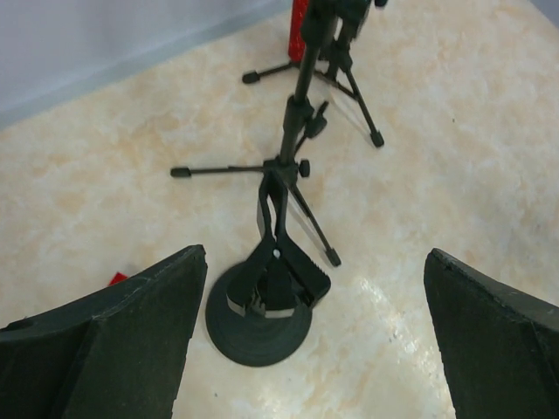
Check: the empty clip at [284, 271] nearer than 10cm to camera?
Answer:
No
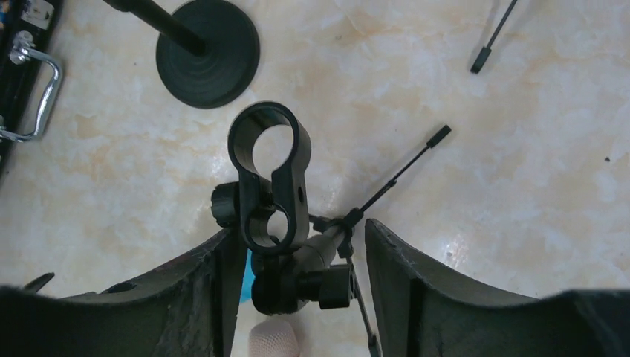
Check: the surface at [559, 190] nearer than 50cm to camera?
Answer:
Yes
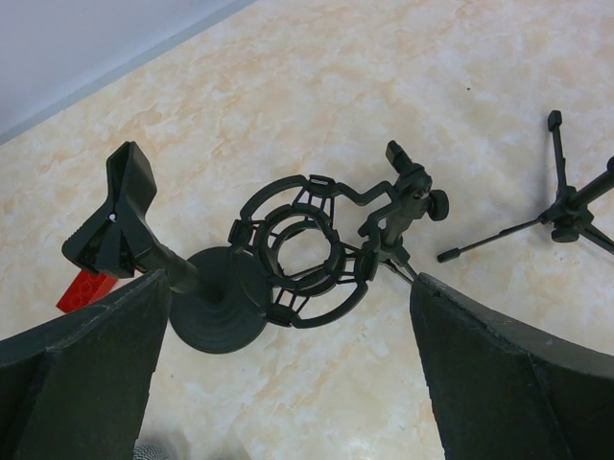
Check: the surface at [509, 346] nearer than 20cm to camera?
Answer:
Yes
